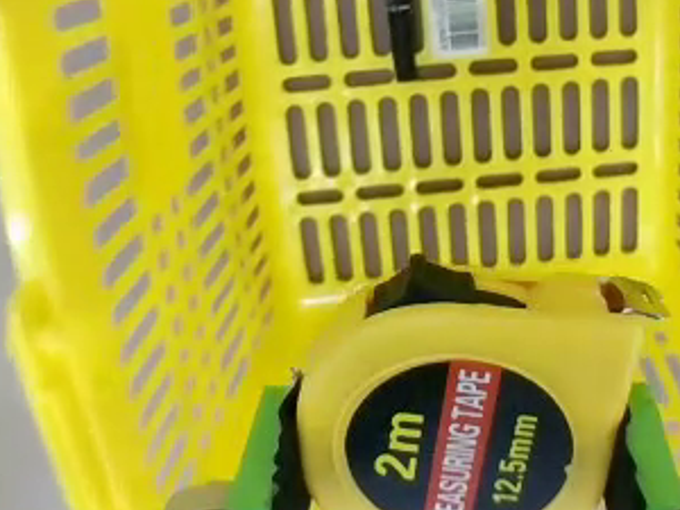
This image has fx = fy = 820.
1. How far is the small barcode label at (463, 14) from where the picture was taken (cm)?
33.8
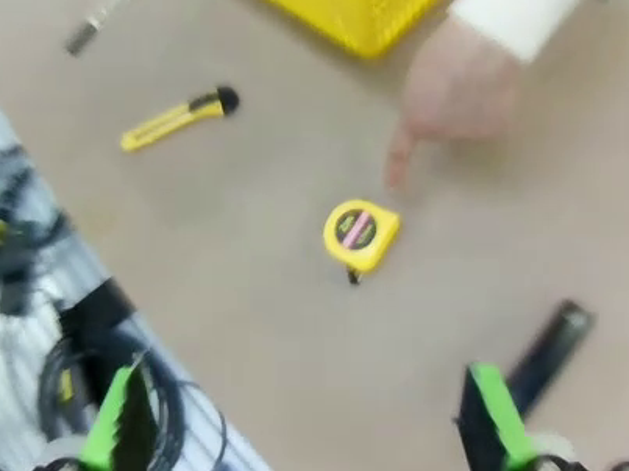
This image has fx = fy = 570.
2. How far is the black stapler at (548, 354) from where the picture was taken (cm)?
41.1
